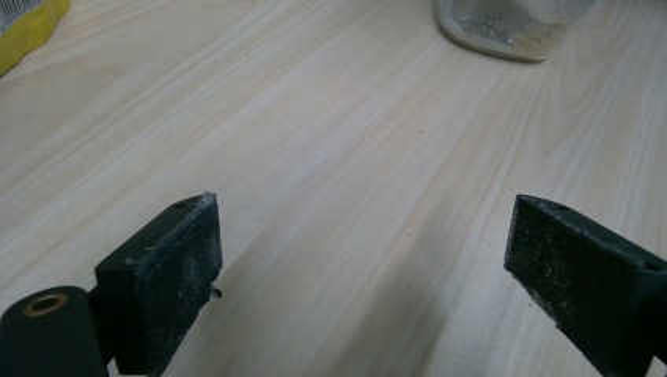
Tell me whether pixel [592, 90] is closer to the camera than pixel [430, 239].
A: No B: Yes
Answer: A: No
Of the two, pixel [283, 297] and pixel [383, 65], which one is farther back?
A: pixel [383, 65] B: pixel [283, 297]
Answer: A: pixel [383, 65]
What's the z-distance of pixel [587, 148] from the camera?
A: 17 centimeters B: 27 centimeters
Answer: A: 17 centimeters
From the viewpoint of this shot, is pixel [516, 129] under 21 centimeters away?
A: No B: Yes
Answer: B: Yes
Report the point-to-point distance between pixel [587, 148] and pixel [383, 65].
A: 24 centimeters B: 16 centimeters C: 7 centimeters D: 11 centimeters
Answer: D: 11 centimeters
